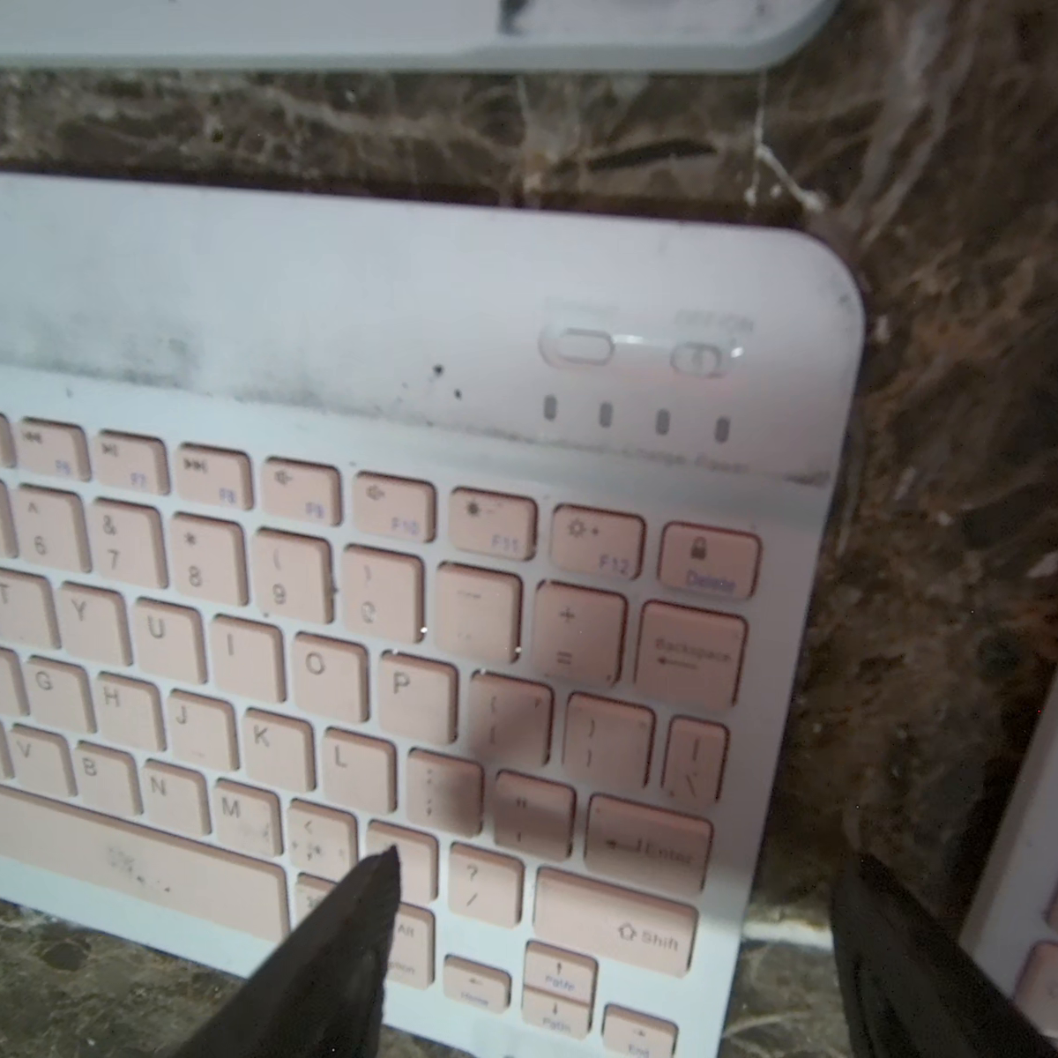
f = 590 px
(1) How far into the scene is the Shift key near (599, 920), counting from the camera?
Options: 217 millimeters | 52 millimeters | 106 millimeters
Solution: 106 millimeters
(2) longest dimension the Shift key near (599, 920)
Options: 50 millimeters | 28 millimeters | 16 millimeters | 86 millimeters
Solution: 28 millimeters
